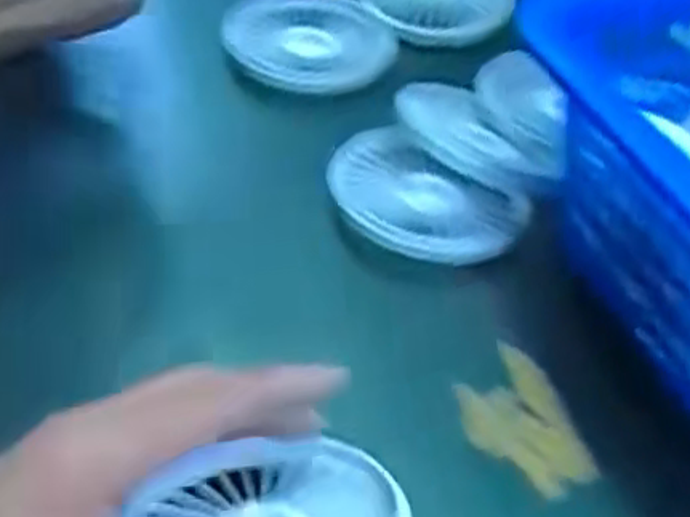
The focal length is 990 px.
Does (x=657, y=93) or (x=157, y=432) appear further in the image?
(x=657, y=93)

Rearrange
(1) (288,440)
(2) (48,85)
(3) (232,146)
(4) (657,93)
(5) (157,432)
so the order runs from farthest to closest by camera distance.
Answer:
(3) (232,146) → (2) (48,85) → (4) (657,93) → (1) (288,440) → (5) (157,432)

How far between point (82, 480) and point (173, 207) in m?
0.285

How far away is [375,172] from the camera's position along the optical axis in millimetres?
476

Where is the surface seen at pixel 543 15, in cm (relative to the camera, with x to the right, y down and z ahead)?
(7.5, -9.2, 38.1)

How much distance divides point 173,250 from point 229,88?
104 millimetres

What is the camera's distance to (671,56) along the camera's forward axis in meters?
0.433

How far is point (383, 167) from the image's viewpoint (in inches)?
18.90

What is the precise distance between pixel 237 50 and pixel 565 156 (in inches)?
7.02

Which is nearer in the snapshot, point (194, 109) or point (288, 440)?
point (288, 440)

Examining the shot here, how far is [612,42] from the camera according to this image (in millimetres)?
412

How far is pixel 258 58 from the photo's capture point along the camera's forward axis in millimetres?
512

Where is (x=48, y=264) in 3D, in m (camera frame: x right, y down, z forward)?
(-0.162, 0.004, 0.537)

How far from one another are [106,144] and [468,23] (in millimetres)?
234

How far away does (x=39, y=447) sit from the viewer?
10.74 inches

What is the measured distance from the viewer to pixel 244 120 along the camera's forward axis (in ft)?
1.714

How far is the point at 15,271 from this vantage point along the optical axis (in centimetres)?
53.8

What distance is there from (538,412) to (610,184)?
4.21 inches

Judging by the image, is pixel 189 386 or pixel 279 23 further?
pixel 279 23

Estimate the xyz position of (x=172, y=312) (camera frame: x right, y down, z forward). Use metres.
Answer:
(-0.103, 0.032, 0.583)

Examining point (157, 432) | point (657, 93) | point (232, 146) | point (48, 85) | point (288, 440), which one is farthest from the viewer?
point (232, 146)

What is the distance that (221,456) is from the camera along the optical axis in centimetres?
33.2

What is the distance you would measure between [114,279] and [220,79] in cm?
13.3
